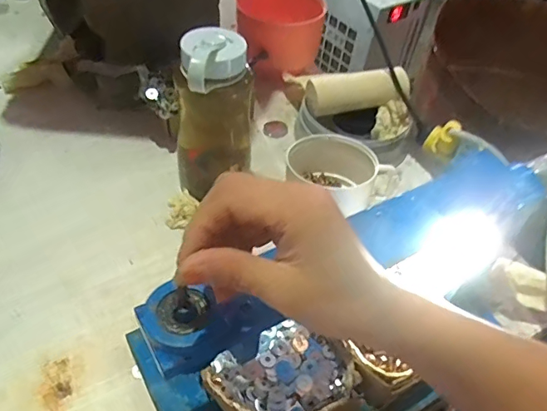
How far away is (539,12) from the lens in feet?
4.652

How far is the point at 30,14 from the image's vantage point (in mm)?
899

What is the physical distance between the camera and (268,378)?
42.9 cm

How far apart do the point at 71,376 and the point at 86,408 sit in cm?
3.6

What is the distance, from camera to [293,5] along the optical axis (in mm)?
776

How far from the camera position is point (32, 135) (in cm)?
68.9

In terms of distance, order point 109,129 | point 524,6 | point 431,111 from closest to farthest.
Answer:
point 109,129, point 431,111, point 524,6

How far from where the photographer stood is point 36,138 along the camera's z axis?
26.98 inches

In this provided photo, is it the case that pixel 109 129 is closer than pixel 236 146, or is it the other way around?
pixel 236 146

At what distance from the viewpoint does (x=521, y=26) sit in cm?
150.0

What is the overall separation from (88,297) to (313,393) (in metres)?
0.262

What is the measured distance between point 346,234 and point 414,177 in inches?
18.30

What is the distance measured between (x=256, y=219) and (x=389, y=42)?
5.429 feet

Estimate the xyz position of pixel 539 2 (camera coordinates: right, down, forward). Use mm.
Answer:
(780, -597, 1404)

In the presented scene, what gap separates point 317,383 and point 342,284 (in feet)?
0.679

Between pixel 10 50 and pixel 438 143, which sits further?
pixel 10 50

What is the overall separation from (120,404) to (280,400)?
14.9 centimetres

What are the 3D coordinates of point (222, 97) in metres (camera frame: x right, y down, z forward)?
(-0.055, -0.116, 0.513)

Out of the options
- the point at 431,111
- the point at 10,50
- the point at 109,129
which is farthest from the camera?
the point at 431,111

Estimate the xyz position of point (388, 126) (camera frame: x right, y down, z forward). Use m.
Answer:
(0.166, -0.114, 0.691)

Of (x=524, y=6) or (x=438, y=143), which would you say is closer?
(x=438, y=143)

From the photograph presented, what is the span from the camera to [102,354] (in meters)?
0.470

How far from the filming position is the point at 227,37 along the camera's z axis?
501mm
